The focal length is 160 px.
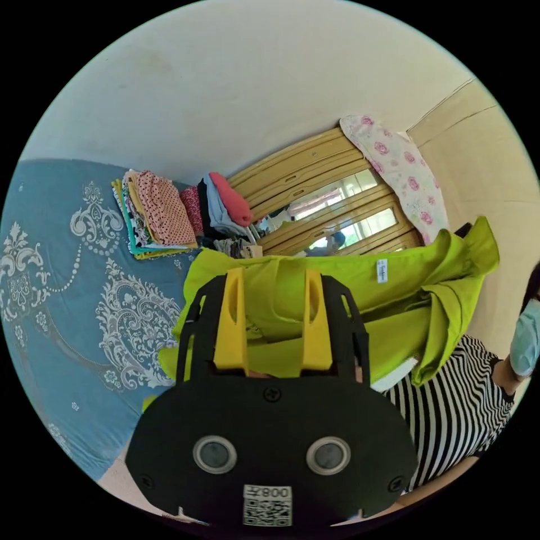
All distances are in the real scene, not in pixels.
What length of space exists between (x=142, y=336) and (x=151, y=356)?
80mm

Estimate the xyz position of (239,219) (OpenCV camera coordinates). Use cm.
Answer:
(-20.6, -34.2, 92.8)

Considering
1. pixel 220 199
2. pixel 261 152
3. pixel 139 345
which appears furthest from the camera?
pixel 261 152

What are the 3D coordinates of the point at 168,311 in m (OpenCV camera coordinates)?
(-0.445, 0.155, 0.576)

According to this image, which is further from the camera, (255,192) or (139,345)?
(255,192)

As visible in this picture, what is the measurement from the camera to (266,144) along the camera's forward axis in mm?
980

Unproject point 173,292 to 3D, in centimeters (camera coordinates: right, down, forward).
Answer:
(-46.0, 7.8, 64.3)

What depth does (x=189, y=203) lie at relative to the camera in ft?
2.70

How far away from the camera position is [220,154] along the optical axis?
0.88m

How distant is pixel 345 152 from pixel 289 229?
840 millimetres

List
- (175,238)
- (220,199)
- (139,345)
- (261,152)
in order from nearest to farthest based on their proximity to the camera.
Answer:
(139,345), (175,238), (220,199), (261,152)

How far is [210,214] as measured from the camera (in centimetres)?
83.3

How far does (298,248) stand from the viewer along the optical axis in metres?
1.31

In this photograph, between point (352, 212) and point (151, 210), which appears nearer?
point (151, 210)

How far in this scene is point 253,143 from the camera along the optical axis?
3.005ft

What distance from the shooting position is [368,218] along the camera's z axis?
3.855 feet

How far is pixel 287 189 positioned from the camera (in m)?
1.16

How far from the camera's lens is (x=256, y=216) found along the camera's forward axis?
4.153 ft

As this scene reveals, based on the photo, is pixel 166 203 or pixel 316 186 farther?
pixel 316 186

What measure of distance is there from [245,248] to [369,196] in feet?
3.75

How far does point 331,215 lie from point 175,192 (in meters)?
1.12

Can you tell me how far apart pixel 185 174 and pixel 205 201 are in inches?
12.56

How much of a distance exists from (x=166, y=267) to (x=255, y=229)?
846 mm
